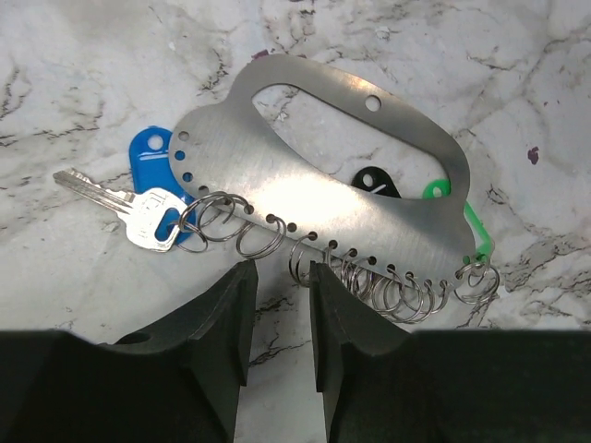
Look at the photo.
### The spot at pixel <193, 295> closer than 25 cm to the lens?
yes

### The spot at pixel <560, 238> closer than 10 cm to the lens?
no

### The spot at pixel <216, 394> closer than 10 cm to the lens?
yes

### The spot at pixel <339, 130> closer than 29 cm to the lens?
yes

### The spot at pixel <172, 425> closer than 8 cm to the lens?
yes

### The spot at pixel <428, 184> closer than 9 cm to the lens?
no

